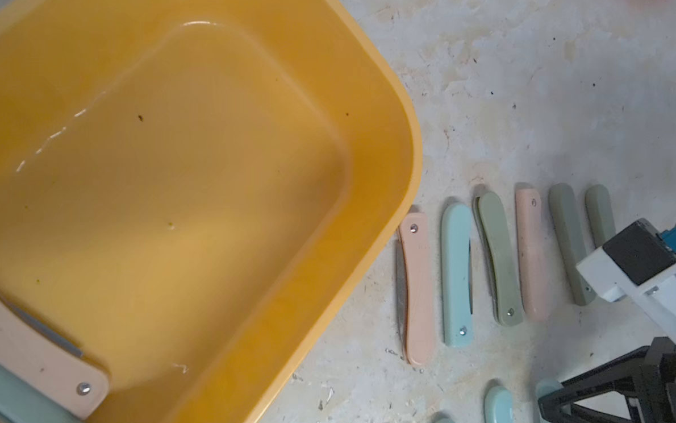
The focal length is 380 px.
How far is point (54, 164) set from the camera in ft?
0.607

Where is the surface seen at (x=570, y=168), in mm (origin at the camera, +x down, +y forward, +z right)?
(-35, 352, 207)

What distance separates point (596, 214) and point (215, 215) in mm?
333

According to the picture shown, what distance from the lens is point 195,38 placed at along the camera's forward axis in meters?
0.219

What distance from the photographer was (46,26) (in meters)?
0.148

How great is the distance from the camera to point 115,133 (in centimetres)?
19.8

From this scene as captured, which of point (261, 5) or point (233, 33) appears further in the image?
point (233, 33)

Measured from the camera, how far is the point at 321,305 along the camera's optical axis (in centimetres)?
17.9

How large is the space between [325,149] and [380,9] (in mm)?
109

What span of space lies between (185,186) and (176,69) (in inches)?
2.42

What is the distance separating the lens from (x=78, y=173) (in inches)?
7.45

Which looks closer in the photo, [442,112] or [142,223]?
[142,223]

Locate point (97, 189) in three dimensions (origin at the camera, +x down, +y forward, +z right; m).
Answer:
(-0.010, 0.192, -0.123)

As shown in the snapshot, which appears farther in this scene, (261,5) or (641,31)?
(641,31)

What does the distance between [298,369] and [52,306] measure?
0.440 ft

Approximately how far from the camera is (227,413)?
6.52 inches

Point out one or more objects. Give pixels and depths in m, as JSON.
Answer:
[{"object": "storage box", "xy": [291, 11], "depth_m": 0.195}]

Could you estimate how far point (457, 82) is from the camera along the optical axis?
0.304m
